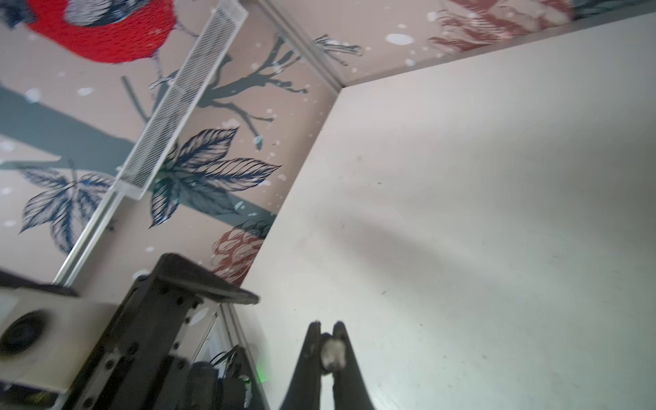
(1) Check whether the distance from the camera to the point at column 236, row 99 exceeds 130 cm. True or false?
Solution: False.
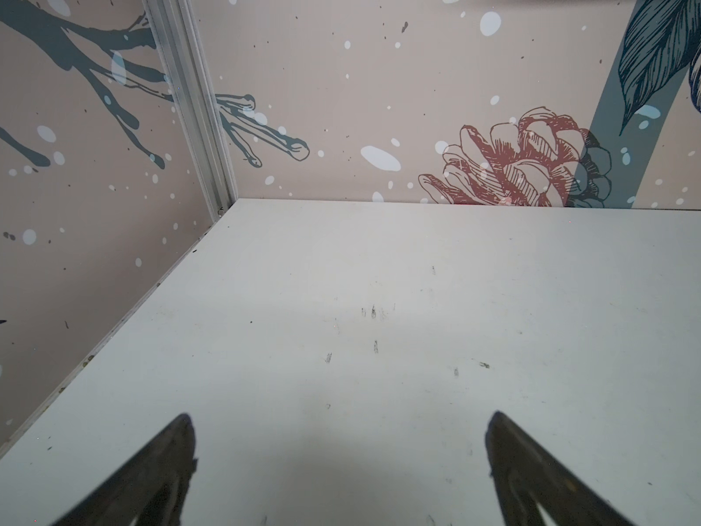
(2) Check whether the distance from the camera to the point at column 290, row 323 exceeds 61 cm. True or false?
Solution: False.
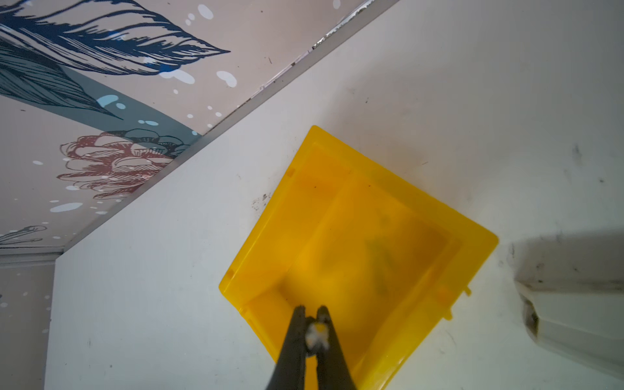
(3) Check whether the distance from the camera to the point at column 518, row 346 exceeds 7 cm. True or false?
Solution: True.
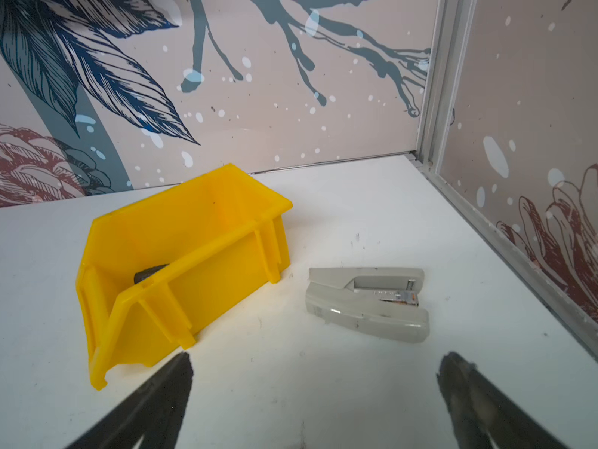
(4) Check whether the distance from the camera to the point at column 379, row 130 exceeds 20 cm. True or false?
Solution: True.
